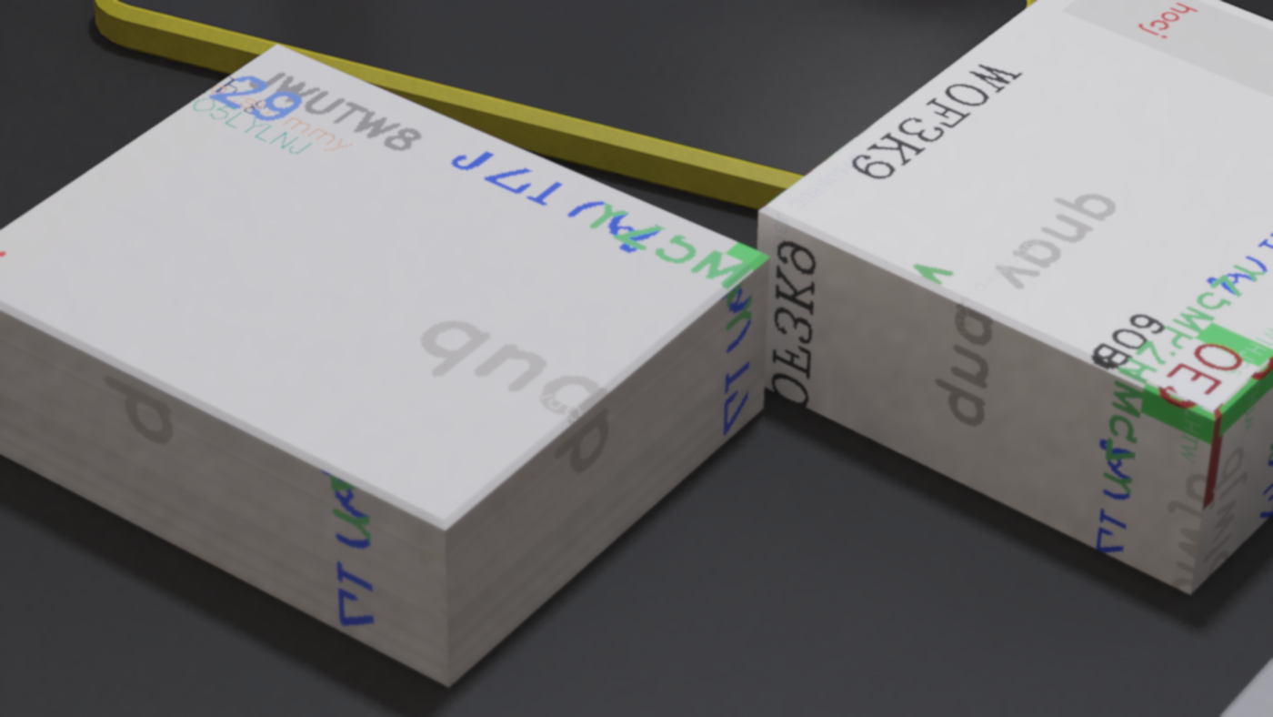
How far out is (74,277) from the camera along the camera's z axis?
0.491 m

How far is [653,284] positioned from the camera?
0.492 meters

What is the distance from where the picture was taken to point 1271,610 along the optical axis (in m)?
0.484

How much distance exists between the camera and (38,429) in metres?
0.496

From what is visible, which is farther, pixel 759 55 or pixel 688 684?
pixel 759 55

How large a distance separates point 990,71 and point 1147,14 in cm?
2.9

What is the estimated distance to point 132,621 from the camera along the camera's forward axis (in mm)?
479

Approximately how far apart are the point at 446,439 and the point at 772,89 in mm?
120

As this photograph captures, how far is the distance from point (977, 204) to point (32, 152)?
0.152 metres

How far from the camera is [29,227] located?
0.500 m

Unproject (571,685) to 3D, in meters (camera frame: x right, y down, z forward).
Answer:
(-0.008, 0.042, 0.470)

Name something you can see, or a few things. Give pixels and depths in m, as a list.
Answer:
- box (370, 355): 0.479 m

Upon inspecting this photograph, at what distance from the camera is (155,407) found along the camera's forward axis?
47.7 centimetres

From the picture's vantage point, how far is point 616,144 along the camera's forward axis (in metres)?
0.555

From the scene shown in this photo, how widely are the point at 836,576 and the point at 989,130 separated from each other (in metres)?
0.071

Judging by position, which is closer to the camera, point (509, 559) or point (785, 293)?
point (509, 559)

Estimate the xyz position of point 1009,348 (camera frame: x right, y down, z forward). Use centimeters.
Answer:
(4.9, -0.1, 48.4)

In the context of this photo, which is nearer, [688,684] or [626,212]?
[688,684]
